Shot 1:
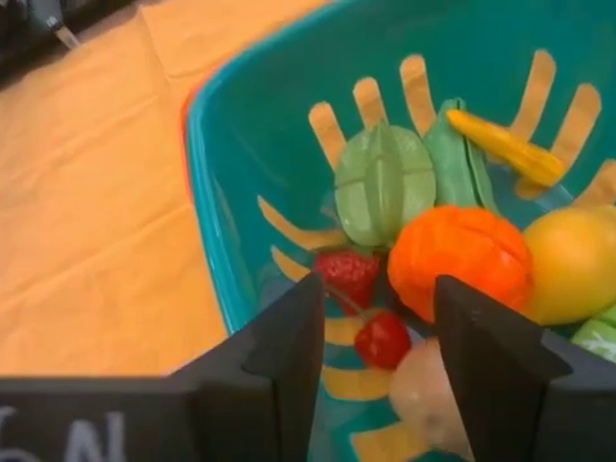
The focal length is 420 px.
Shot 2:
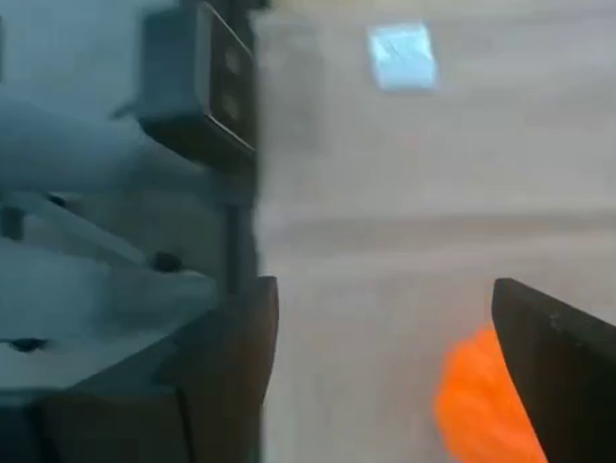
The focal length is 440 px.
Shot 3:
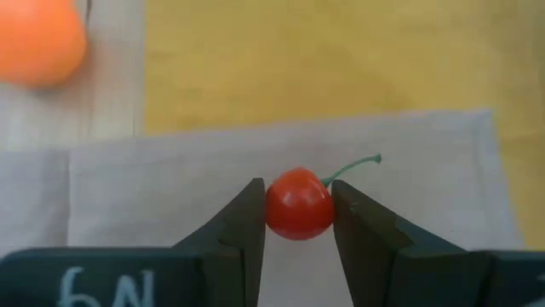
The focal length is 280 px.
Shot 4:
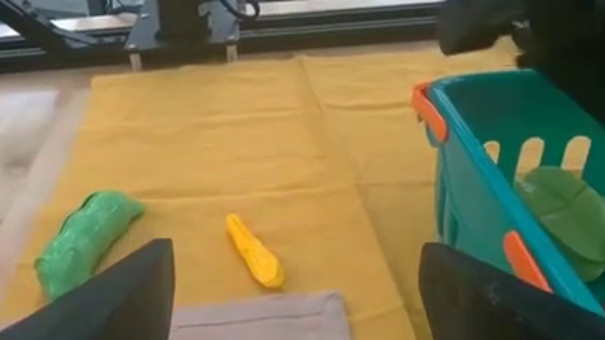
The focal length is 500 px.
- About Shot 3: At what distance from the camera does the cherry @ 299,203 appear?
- The distance between the lens and the cherry @ 299,203 is 0.097 meters.
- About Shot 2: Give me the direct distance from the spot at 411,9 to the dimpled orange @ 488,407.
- The Euclidean distance from the spot at 411,9 to the dimpled orange @ 488,407 measures 0.174 meters.
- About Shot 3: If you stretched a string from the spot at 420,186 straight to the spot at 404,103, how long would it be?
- The spot at 420,186 and the spot at 404,103 sit about 0.046 meters from each other.
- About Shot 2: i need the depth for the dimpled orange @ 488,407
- The dimpled orange @ 488,407 lies at roughly 0.135 meters from the camera.
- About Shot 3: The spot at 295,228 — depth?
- The distance between the camera and the spot at 295,228 comes out to 0.099 meters.
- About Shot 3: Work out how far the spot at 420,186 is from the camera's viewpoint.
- The spot at 420,186 has a depth from the camera of 0.151 meters.
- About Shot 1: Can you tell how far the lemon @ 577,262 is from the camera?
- From where the picture was taken, the lemon @ 577,262 is about 0.145 meters away.
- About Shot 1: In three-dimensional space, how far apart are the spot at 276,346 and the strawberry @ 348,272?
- The distance from the spot at 276,346 to the strawberry @ 348,272 is 0.128 meters.
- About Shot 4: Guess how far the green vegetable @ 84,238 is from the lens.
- Measured from the camera, the green vegetable @ 84,238 is 0.278 meters away.
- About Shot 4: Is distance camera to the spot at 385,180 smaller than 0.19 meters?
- No
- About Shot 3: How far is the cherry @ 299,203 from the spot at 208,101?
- Measured in 3D, the distance from the cherry @ 299,203 to the spot at 208,101 is 0.078 meters.
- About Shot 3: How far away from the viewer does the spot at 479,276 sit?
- The depth at the spot at 479,276 is 0.039 meters.
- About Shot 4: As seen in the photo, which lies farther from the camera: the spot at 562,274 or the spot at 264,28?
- Between the spot at 562,274 and the spot at 264,28, the more distant from the lens is the spot at 264,28.
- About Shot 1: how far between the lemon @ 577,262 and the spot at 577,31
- The actual distance between the lemon @ 577,262 and the spot at 577,31 is close to 0.088 meters.
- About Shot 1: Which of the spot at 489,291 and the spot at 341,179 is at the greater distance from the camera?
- Between the spot at 489,291 and the spot at 341,179, the more distant from the lens is the spot at 341,179.
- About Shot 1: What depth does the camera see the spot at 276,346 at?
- The depth of the spot at 276,346 is 0.068 meters.
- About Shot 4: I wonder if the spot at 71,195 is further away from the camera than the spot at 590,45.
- Yes
